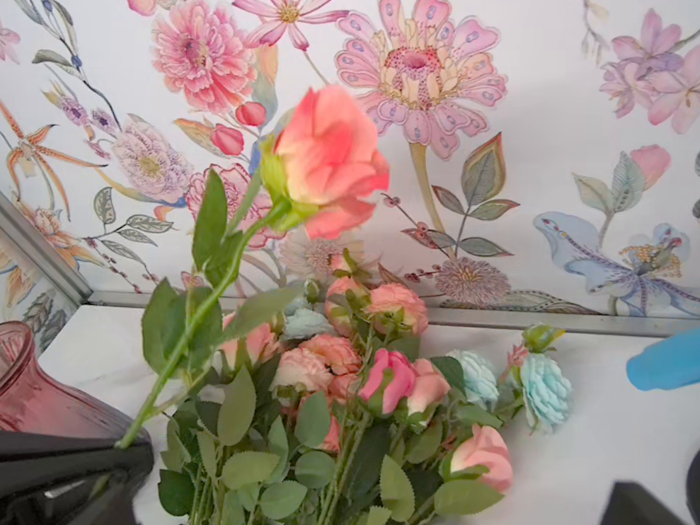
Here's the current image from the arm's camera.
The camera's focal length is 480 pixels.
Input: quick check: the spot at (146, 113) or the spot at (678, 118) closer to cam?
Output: The spot at (678, 118).
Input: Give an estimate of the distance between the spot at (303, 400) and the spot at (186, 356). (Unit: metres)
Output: Roughly 0.223 metres.
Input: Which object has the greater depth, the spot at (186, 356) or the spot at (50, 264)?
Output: The spot at (50, 264).
